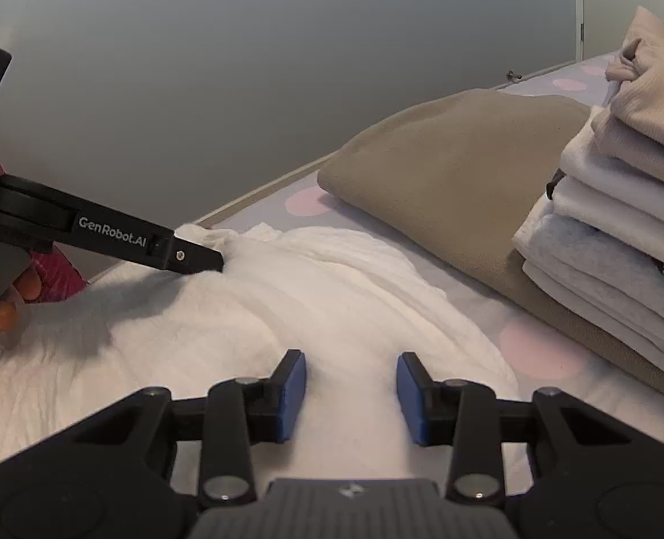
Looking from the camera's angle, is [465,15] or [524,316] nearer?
[524,316]

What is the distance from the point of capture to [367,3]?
1.256 metres

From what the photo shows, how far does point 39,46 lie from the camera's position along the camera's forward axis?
0.834 metres

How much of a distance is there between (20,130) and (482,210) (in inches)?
46.82

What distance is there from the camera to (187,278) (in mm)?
186

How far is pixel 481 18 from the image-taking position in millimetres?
1502

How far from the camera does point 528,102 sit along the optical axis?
46.3 centimetres

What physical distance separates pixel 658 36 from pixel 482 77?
5.305 feet

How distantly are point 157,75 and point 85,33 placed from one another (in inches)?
10.14

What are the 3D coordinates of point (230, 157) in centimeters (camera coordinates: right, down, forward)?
(-32.5, -35.8, 132.3)

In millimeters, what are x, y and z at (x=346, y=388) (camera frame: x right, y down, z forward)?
(4, 37, 129)

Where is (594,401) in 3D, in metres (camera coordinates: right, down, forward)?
(0.182, 0.094, 0.251)

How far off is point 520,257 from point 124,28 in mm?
1151

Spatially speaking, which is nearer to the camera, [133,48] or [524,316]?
[524,316]

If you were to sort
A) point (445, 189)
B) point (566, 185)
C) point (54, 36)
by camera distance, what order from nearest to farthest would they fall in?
1. point (566, 185)
2. point (445, 189)
3. point (54, 36)

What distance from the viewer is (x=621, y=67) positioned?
0.216 m

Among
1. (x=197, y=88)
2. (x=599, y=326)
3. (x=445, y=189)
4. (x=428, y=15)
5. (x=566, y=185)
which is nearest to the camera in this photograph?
(x=566, y=185)

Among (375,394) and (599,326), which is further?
(599,326)

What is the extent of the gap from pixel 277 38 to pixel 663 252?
4.181ft

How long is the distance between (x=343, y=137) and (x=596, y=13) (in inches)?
61.98

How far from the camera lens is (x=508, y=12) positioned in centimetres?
154.8

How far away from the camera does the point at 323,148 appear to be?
1481 millimetres

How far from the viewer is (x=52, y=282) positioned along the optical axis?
94.0 cm
